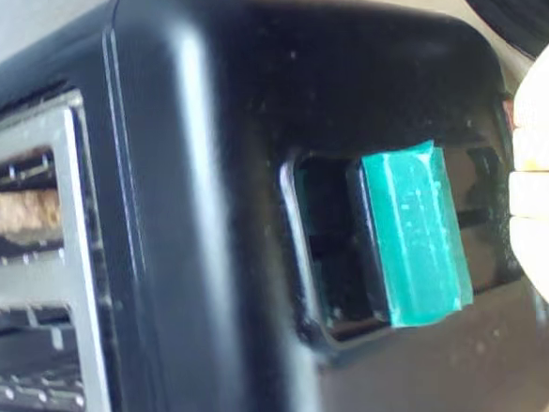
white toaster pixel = Not found
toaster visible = Yes
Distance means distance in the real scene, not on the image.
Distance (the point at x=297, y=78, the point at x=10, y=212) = 219mm
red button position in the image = Red button not visible
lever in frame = Yes
